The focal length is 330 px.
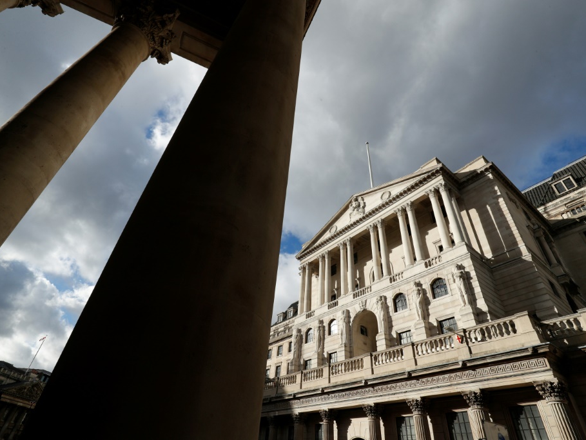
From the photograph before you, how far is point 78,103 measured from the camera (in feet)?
22.0

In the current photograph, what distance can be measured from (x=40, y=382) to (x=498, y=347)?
8002 cm

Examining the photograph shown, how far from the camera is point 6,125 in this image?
5.81m

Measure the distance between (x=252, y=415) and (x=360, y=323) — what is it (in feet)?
107

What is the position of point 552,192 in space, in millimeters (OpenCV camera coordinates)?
(33452, -3515, 42632)

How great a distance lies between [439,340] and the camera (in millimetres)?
19319

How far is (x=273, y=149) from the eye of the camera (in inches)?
128

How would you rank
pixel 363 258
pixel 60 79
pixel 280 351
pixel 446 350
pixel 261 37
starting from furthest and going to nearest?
1. pixel 280 351
2. pixel 363 258
3. pixel 446 350
4. pixel 60 79
5. pixel 261 37

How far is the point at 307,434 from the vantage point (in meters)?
24.5

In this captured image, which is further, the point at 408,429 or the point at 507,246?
the point at 507,246

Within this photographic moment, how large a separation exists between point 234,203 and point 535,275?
1141 inches

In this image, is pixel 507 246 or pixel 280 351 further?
pixel 280 351

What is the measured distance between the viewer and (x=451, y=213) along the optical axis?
1172 inches

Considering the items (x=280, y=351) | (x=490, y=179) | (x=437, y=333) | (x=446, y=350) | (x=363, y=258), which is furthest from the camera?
(x=280, y=351)

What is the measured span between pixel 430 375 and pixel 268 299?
19.3 meters

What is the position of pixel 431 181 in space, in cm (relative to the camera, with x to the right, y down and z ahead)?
(1379, -381, 3296)

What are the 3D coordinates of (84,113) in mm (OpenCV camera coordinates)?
(-4297, -2185, 6836)

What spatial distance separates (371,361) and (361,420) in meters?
4.01

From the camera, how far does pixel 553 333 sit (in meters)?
17.1

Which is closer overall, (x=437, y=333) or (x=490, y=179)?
(x=437, y=333)

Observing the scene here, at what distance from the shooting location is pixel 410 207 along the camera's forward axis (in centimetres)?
3390

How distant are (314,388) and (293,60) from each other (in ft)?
81.7

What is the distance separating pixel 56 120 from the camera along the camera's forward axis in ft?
20.3
